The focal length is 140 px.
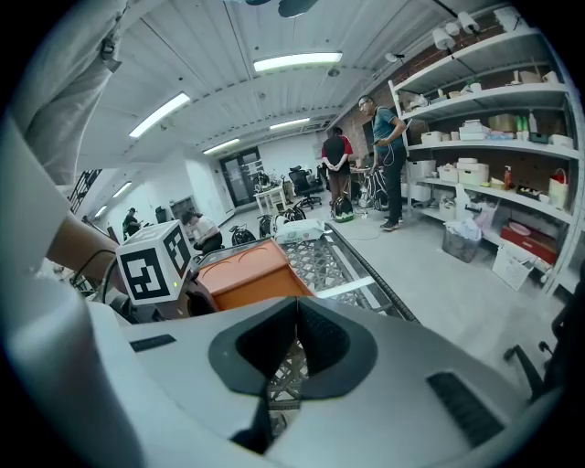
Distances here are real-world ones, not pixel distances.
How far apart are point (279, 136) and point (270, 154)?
2.420ft

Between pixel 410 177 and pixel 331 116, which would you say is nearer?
pixel 410 177

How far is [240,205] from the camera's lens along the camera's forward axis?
5.137 meters

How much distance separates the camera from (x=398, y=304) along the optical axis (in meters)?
0.192

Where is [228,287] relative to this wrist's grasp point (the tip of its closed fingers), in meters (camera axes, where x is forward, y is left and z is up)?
(0.153, 0.134, -0.067)

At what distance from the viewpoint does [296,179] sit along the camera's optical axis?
11.974 feet

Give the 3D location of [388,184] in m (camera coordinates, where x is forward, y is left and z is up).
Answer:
(1.492, -1.150, 0.572)

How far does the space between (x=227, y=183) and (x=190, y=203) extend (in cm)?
179.0

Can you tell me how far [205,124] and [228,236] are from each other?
2.950 meters

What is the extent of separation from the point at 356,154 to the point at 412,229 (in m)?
2.960

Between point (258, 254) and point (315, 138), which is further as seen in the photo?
point (315, 138)

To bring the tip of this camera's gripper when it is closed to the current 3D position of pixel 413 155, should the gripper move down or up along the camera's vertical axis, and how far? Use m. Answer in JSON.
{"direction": "up", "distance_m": 1.064}

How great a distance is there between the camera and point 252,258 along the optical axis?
344mm

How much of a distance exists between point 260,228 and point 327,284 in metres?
2.025

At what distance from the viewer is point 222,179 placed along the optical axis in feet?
15.904

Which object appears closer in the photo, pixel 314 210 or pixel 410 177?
pixel 410 177

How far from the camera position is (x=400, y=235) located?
147.1 centimetres

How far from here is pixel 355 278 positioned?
29.8 cm

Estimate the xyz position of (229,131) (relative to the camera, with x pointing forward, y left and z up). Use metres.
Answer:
(3.516, 2.078, 3.080)

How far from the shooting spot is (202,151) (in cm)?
370.7

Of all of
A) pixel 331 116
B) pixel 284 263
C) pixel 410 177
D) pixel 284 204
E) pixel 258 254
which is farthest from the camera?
pixel 331 116

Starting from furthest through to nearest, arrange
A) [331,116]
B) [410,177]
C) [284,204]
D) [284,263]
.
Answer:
[331,116] → [284,204] → [410,177] → [284,263]

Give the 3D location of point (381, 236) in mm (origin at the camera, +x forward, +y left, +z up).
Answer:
(1587, -1073, -79)

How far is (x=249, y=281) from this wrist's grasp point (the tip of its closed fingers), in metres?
0.197

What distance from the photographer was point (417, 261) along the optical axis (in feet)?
3.471

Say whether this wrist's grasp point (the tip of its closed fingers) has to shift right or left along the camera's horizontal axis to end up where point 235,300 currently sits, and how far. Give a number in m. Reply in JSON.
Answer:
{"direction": "left", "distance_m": 0.126}

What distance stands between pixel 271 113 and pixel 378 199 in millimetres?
3651
